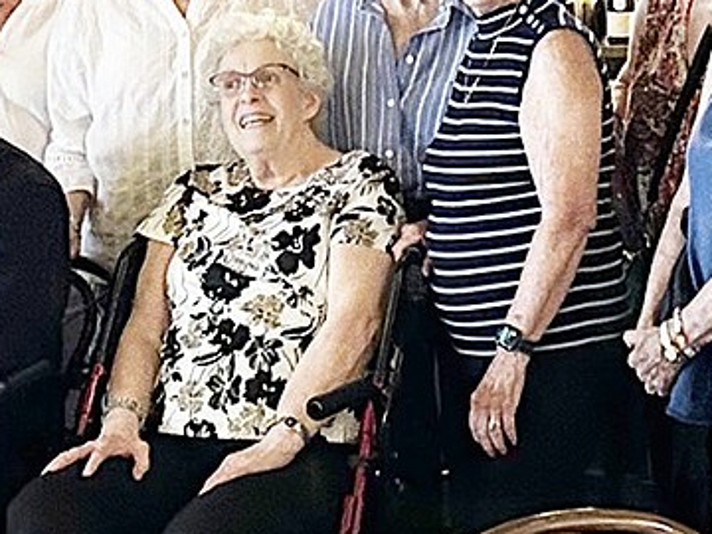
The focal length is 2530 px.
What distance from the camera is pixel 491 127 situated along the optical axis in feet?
12.6

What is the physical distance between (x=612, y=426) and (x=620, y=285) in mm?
220

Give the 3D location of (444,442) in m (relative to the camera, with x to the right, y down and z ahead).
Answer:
(0.14, 0.27, 3.94)

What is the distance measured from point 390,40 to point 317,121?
0.62 ft

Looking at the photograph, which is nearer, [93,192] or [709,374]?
[709,374]

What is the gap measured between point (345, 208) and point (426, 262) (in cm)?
15

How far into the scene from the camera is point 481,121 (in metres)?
3.86

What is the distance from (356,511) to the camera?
3.71 m

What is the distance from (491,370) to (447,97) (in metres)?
0.44

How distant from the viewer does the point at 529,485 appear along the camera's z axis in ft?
12.7

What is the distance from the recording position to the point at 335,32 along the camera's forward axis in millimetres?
4209

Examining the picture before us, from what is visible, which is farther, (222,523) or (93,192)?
(93,192)

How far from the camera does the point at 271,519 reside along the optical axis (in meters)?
3.68

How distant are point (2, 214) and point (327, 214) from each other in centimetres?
50

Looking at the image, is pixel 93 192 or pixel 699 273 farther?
pixel 93 192

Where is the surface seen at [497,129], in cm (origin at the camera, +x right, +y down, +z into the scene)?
(22, -21, 385)

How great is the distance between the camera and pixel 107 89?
170 inches

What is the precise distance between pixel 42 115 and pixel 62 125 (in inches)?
3.9

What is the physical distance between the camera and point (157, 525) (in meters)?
3.77

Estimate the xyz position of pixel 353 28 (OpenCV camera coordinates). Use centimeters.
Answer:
(0, -39, 418)

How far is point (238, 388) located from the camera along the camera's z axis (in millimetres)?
3879
